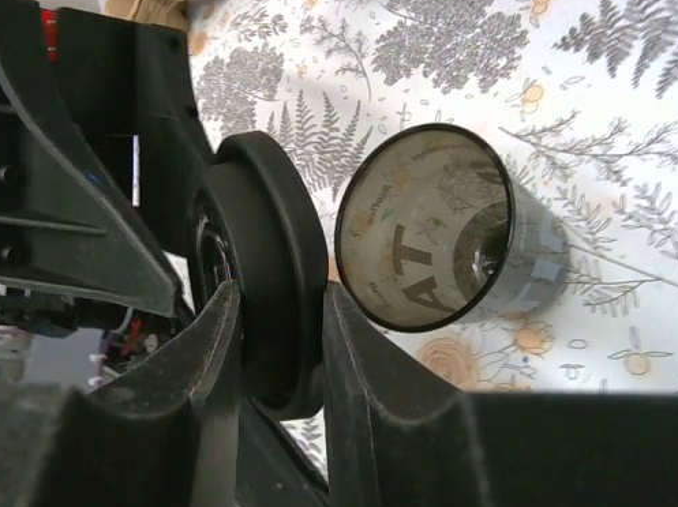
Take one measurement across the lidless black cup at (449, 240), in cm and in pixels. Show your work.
Actual size: about 8.4 cm
Opposite edges: (430, 124), (463, 321)
Size in the image = sqrt((463 - 430)^2 + (321 - 124)^2) = 200 px
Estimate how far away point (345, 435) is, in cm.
7.6
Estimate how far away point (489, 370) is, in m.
0.28
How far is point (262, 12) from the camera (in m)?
0.53
